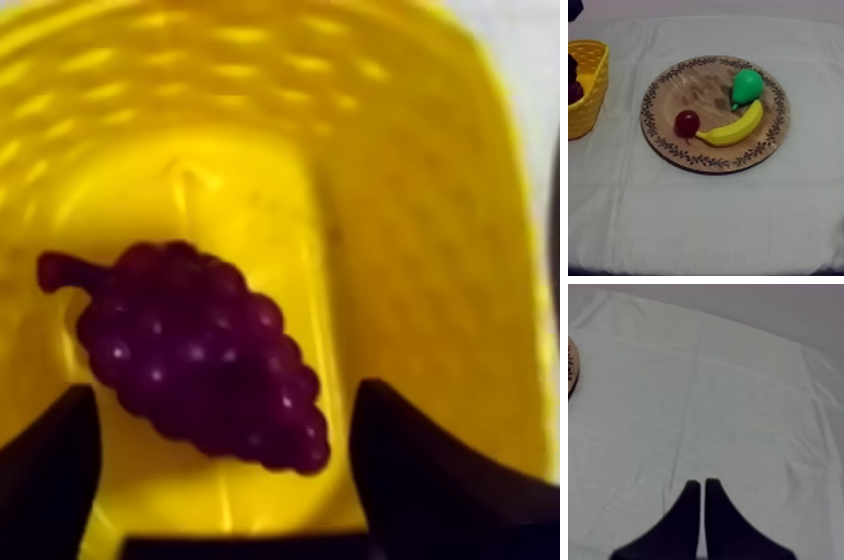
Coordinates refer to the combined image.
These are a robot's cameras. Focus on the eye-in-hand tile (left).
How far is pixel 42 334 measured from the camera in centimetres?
23.4

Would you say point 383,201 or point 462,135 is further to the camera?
point 383,201

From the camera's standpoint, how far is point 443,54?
16.1cm

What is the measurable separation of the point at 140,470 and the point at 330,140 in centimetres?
16.6

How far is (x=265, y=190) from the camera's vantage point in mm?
255

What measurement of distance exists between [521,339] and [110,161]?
0.600ft

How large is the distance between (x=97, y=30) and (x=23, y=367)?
13.6 cm

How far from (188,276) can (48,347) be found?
0.268 ft

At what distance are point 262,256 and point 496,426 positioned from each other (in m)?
0.13

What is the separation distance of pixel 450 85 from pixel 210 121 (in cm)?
11.3

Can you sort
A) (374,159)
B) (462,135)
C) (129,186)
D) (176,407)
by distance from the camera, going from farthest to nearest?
(129,186) → (374,159) → (176,407) → (462,135)

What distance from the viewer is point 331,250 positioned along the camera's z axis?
25.7cm

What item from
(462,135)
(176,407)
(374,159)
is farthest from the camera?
(374,159)

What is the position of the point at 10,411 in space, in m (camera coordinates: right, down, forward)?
(-0.105, 0.052, 0.204)

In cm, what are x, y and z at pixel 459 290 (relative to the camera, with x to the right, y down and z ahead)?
(6.2, 0.3, 19.1)

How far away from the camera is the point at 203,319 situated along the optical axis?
0.644 feet

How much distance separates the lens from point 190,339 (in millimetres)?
195

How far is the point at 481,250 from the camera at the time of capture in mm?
176

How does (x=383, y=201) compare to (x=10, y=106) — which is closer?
(x=10, y=106)

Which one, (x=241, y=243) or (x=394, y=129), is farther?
(x=241, y=243)

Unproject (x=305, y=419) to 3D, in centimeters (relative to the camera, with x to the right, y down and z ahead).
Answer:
(1.0, 4.9, 20.0)

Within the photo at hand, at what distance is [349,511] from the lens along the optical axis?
0.812ft

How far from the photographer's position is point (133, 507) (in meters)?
0.24
